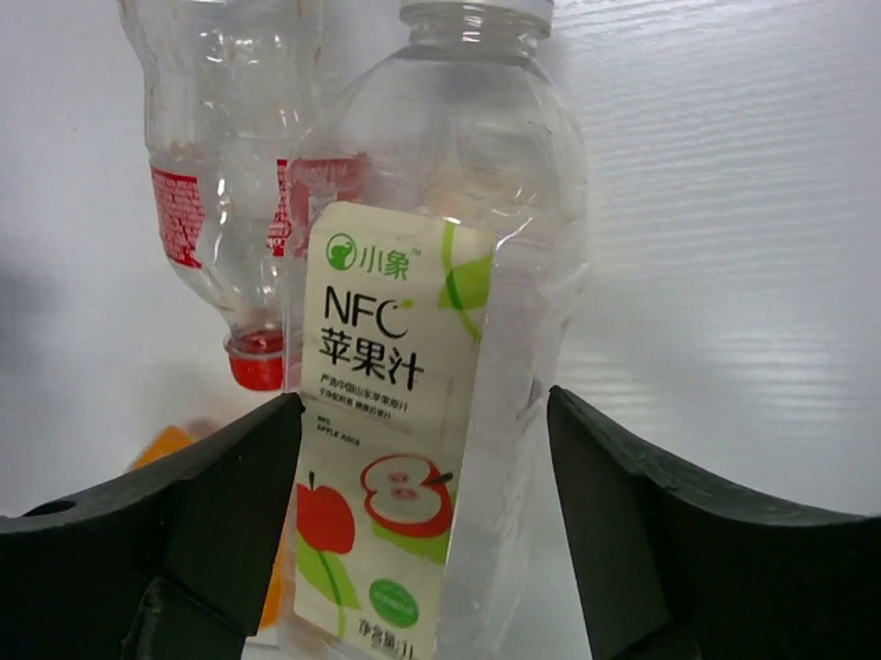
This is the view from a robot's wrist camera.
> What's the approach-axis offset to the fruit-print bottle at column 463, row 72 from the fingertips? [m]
0.108 m.
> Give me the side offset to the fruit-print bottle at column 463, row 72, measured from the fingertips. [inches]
Right: 0.5 in.
